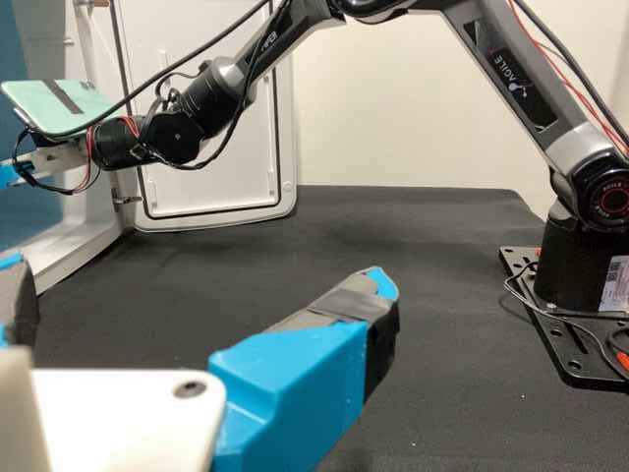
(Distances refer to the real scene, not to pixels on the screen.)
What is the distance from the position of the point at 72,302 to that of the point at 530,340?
473 millimetres

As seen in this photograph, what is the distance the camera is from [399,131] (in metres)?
0.840

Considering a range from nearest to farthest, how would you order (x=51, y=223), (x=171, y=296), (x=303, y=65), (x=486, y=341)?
1. (x=486, y=341)
2. (x=171, y=296)
3. (x=51, y=223)
4. (x=303, y=65)

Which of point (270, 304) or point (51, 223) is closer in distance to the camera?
point (270, 304)

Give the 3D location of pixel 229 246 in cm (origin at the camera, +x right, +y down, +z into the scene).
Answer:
(-11.8, 1.3, 62.3)

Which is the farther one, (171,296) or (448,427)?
(171,296)

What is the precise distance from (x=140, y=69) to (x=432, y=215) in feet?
1.599

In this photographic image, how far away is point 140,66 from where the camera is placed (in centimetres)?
59.8

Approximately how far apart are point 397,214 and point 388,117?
0.215 m

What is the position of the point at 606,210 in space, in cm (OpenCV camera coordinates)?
(25.1, -2.2, 37.9)

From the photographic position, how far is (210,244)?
0.631 m

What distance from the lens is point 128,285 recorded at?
1.713 feet

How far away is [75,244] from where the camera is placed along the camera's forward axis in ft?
1.888

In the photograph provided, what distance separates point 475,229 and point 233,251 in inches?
14.16

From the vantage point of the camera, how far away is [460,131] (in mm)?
834

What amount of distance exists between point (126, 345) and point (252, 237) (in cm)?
27.1

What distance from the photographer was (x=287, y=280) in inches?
20.64

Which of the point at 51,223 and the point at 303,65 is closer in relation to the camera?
the point at 51,223

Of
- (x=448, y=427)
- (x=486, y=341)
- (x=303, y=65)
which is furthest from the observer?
(x=303, y=65)

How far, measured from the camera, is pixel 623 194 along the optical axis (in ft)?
1.217

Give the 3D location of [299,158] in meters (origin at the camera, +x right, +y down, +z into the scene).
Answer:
(-0.026, -0.156, 0.873)

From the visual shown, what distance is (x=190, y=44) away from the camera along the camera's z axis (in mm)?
607

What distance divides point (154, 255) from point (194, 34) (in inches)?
11.97
